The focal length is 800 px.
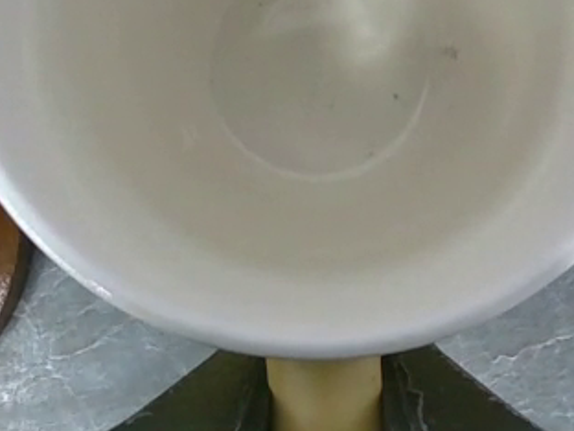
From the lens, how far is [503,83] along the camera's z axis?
113mm

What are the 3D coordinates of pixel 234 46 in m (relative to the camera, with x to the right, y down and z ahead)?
(-0.008, -0.027, 0.130)

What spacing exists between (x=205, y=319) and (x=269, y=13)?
64 mm

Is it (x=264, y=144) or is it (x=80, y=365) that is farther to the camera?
(x=80, y=365)

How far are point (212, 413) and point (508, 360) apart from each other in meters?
0.13

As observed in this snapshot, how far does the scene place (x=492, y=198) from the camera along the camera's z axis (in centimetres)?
10.2

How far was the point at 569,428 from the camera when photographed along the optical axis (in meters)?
0.20

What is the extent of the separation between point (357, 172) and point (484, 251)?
40 mm

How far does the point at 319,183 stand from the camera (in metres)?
0.13

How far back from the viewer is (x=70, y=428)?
0.20 m

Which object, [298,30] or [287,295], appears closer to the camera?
[287,295]

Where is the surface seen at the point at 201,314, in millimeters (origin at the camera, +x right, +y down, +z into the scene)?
(-9, 10, 84)

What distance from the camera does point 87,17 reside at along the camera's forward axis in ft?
0.33

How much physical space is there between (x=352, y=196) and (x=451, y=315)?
0.04 metres

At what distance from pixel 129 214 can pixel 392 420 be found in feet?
0.13

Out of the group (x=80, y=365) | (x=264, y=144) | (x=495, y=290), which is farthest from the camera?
(x=80, y=365)

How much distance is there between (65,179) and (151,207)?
13mm

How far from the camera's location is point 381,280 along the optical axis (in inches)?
3.78

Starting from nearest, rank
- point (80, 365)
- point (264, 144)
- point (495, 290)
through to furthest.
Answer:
point (495, 290) → point (264, 144) → point (80, 365)

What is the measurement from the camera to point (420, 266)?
96mm

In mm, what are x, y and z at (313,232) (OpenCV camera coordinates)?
(4, 2, 112)

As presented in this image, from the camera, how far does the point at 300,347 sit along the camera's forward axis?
85mm
